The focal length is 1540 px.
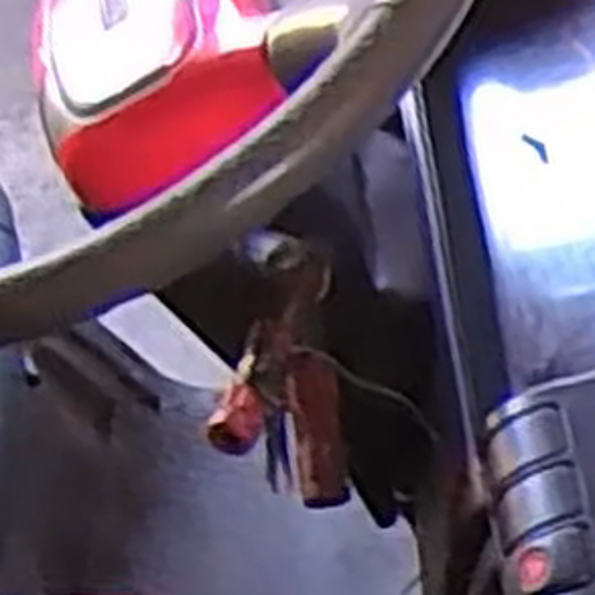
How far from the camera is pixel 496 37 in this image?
0.901 meters

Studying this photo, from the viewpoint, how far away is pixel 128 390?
53.20 inches

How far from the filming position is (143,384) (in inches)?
53.85

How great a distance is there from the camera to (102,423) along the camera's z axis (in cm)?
133.0

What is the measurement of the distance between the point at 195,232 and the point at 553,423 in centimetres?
16.6

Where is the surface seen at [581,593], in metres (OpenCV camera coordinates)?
(0.103, 0.107, 0.564)

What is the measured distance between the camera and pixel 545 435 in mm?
620

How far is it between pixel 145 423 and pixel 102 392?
4.8cm

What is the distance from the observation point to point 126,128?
681 millimetres

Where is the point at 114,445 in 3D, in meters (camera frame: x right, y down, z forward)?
(-0.155, 0.125, 1.322)

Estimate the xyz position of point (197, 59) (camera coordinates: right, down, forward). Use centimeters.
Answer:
(-4.4, -10.4, 67.1)

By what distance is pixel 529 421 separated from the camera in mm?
623

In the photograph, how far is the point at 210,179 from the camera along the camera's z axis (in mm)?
561

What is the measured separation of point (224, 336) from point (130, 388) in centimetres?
57.7

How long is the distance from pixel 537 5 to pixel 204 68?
29.0cm

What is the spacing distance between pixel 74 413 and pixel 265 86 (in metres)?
0.705

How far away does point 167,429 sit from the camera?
1.368 meters

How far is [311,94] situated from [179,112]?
0.117 meters
